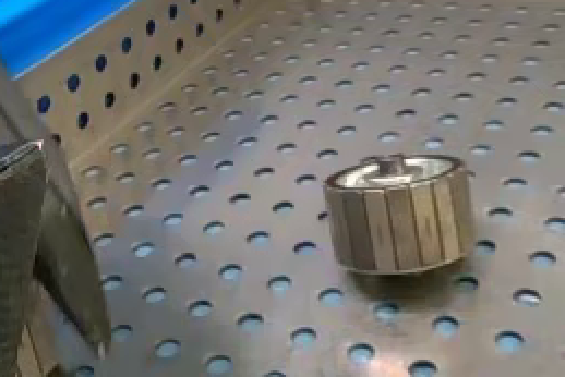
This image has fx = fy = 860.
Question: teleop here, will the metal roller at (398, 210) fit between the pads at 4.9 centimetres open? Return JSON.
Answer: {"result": true}

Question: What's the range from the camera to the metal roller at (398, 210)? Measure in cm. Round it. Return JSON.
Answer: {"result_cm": 20}

